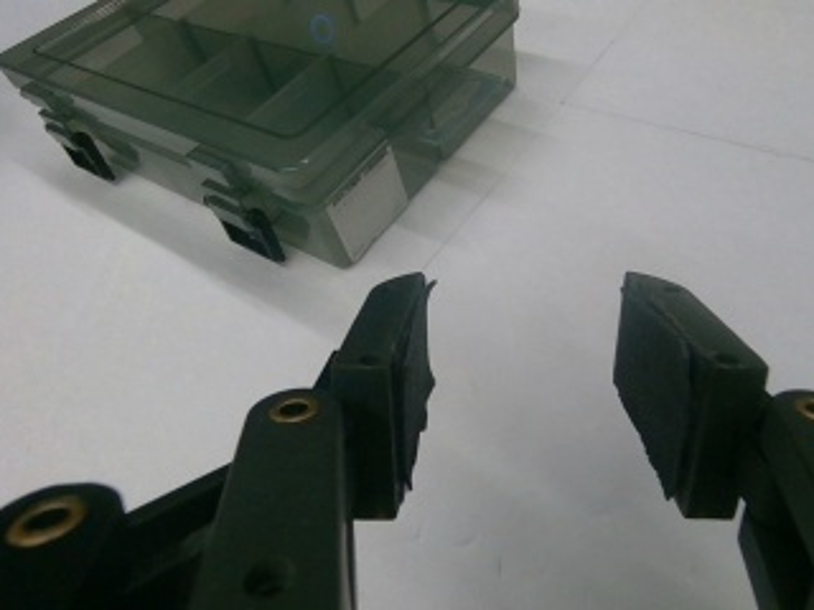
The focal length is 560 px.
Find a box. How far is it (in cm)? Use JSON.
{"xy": [288, 108], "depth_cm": 20.3}
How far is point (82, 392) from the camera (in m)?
0.19
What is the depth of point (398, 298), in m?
0.10
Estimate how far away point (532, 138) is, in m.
0.23
